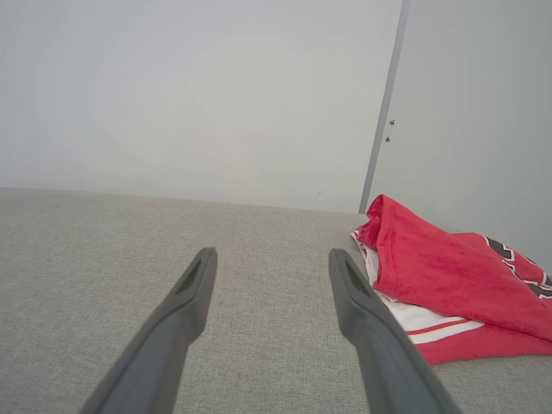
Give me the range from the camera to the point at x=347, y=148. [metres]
Approximately 0.633 metres
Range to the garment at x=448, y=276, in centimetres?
Approximately 29.3 centimetres
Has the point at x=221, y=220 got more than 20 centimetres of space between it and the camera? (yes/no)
Yes
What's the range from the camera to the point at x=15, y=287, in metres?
Approximately 0.272 metres
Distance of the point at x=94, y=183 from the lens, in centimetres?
Approximately 67.7 centimetres
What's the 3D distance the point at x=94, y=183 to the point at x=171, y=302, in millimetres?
Approximately 736 millimetres
